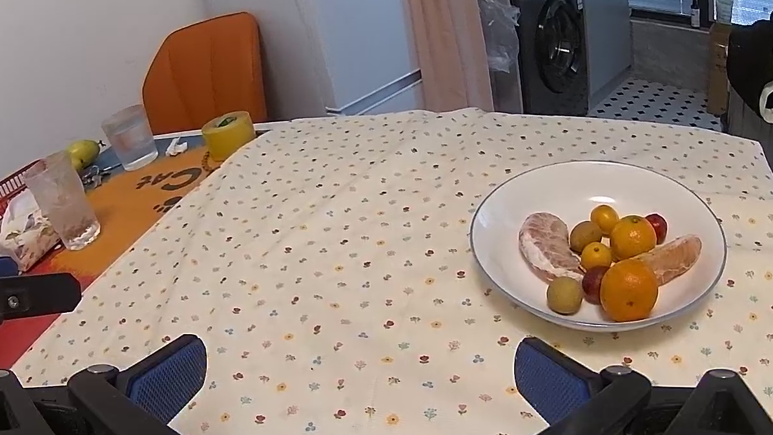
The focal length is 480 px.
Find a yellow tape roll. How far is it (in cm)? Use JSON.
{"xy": [231, 131], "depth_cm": 70.0}
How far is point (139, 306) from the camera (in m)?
0.45
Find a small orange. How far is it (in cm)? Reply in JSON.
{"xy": [629, 289], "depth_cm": 27.8}
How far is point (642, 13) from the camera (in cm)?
226.6
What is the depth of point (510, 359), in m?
0.31
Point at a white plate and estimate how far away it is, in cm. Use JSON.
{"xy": [568, 190], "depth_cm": 41.0}
